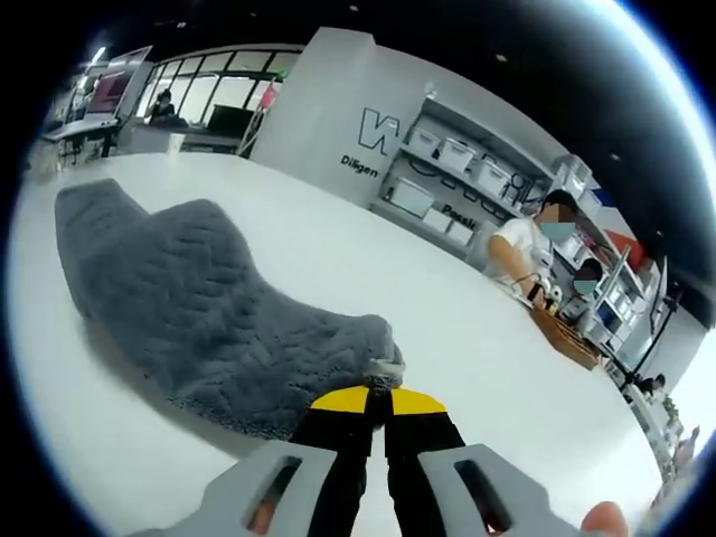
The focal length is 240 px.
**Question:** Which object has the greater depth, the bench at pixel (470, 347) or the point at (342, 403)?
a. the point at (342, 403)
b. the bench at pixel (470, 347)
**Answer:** b

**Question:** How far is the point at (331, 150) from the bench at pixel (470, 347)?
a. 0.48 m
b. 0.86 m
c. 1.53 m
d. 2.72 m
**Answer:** d

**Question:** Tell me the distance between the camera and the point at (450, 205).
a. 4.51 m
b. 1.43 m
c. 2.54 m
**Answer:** c

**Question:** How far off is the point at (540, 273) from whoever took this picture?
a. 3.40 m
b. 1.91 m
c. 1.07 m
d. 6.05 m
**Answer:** c

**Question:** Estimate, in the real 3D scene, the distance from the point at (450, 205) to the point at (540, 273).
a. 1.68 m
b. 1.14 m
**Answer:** a

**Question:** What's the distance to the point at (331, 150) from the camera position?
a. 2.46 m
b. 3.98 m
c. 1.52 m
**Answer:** a

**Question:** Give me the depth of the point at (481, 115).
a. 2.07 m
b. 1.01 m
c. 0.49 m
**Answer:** a

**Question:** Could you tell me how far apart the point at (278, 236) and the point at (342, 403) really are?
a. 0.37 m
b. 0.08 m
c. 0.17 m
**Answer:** a

